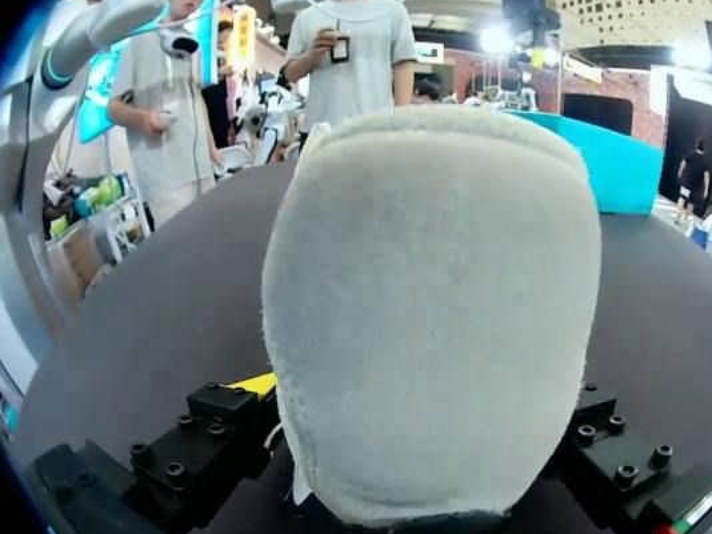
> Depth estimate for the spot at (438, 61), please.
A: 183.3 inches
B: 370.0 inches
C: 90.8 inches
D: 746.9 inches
A: 183.3 inches
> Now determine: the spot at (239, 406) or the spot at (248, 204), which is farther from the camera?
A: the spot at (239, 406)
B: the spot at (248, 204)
B: the spot at (248, 204)
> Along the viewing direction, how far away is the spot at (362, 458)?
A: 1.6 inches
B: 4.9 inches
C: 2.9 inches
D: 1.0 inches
A: 1.6 inches
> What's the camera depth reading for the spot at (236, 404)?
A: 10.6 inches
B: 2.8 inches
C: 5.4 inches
B: 2.8 inches
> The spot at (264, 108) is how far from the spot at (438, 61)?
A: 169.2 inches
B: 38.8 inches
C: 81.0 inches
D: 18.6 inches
A: 169.2 inches
